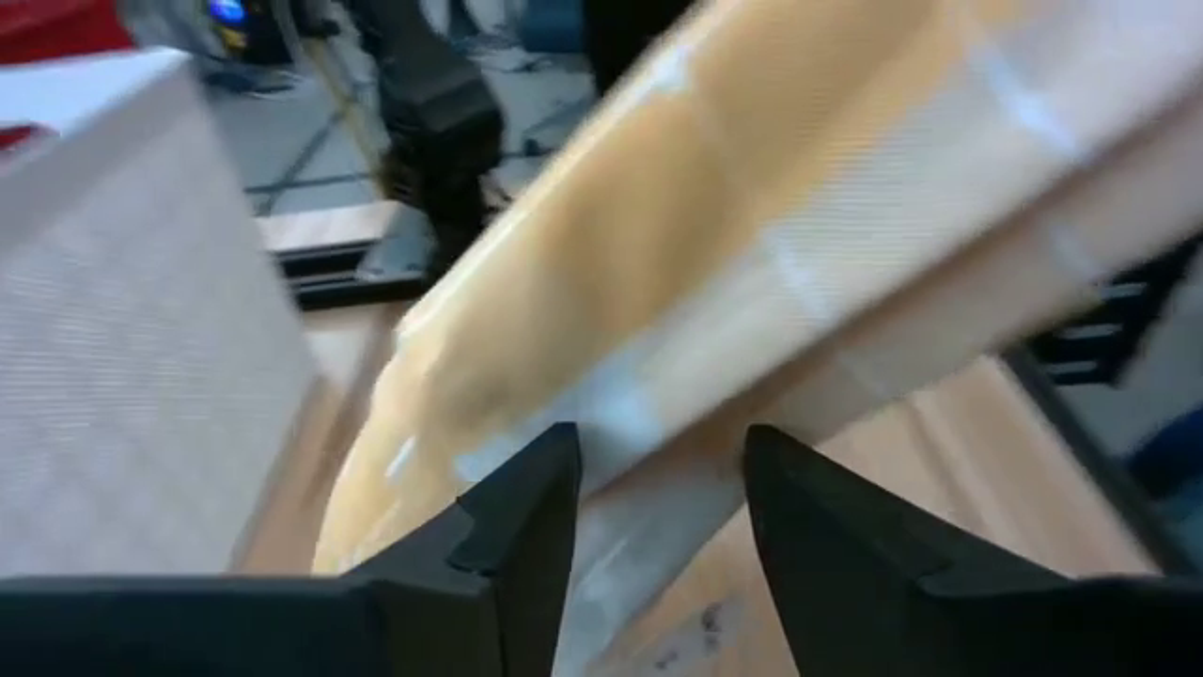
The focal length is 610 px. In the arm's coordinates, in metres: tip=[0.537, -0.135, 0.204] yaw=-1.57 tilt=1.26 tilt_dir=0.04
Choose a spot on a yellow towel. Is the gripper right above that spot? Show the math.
Yellow towel: at (752, 245)
Spot straight below the gripper: (663, 450)
Gap right in the image: about 0.016 m
Gap up in the image: about 0.011 m
Image right, in the arm's axes = (cos(yaw), sin(yaw)) = (cos(-1.57), sin(-1.57)) = (0.001, -1.000)
Image up, in the arm's axes = (-sin(yaw), cos(yaw)) = (1.000, 0.001)
Move = gap right * image right + gap up * image up = 0.016 * (0.001, -1.000) + 0.011 * (1.000, 0.001) = (0.011, -0.016) m
New position = tip + move = (0.537, -0.135) + (0.011, -0.016) = (0.548, -0.151) m
Length of the move = sqrt(0.011^2 + (-0.016)^2) = 0.019 m
Lined up (within 0.02 m)? 0.019 < 0.02, so yes
